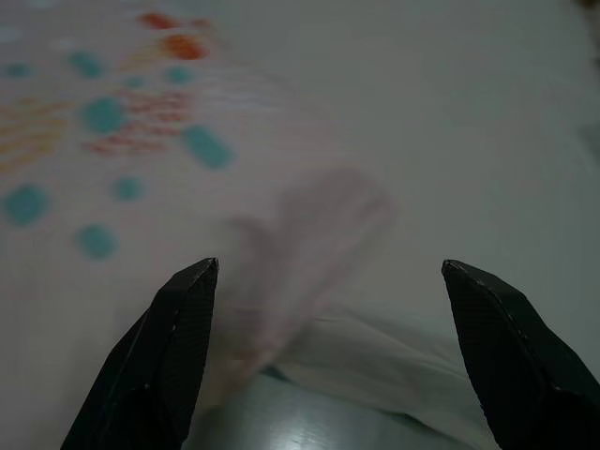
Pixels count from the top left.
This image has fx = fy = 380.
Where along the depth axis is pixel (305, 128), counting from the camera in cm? 32
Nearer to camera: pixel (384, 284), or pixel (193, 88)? pixel (193, 88)
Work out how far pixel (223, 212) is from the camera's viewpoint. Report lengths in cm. 27
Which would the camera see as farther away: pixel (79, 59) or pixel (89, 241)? pixel (79, 59)
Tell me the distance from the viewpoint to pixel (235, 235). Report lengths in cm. 28
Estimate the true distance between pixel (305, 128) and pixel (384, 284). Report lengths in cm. 17
